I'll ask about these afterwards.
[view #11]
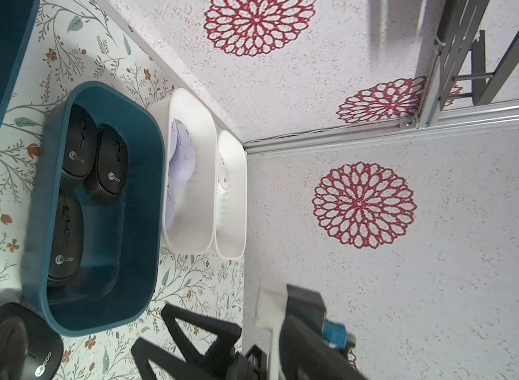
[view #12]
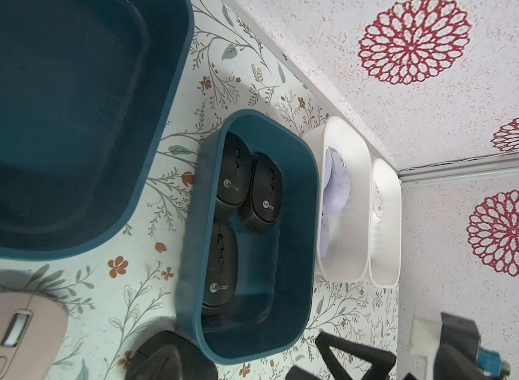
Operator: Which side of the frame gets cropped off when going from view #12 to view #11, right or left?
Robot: left
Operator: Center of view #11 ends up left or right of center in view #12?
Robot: right
